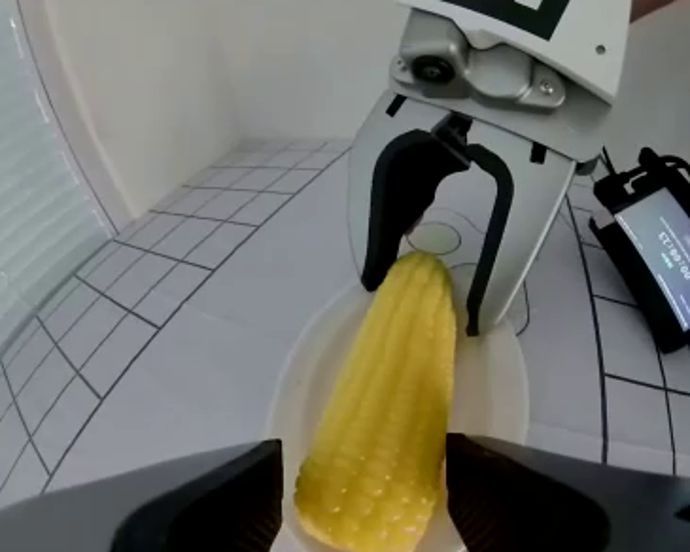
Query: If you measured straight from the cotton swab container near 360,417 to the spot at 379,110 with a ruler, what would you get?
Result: Not found
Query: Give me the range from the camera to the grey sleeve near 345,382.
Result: Not in frame
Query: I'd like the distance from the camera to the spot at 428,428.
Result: 0.072m
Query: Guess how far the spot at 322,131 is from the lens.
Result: 0.453m
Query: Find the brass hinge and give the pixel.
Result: No brass hinge in view
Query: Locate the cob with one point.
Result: 386,394
